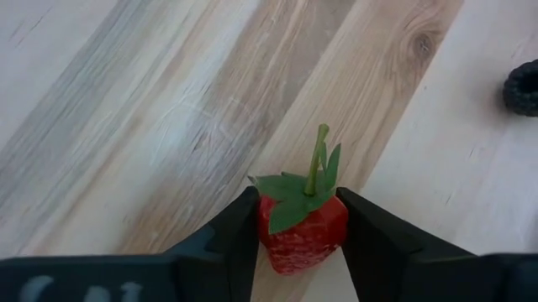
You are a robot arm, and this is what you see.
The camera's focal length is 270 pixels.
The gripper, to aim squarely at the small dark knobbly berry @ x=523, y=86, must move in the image up.
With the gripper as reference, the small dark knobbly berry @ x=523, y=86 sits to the right.
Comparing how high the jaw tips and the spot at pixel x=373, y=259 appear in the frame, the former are higher.
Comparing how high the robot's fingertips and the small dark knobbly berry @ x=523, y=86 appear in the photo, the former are lower.
